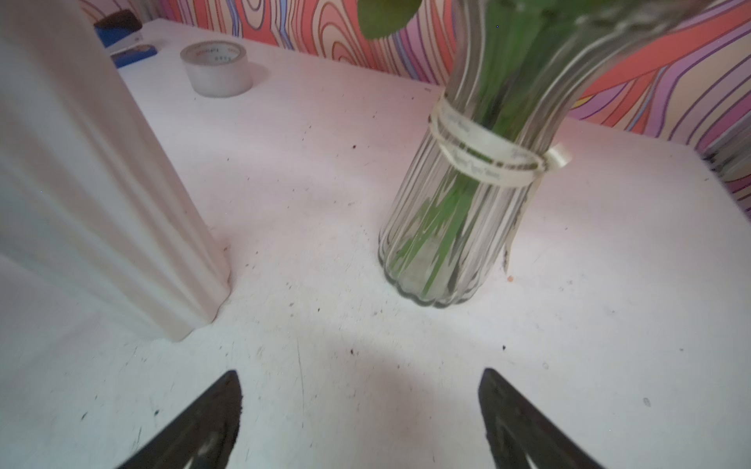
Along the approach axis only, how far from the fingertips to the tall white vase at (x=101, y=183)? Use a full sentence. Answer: The remaining forward travel before the fingers are even with the tall white vase at (x=101, y=183) is 5.0 cm.
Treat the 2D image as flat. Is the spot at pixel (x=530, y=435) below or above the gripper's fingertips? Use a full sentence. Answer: In the 2D image, the spot at pixel (x=530, y=435) is below the gripper's fingertips.
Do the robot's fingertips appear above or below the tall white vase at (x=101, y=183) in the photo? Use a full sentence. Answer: In the photo, the robot's fingertips are below the tall white vase at (x=101, y=183).
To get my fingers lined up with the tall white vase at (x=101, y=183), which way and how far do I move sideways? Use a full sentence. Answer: To line the gripper up with the tall white vase at (x=101, y=183), it needs to move 11.7 cm left.
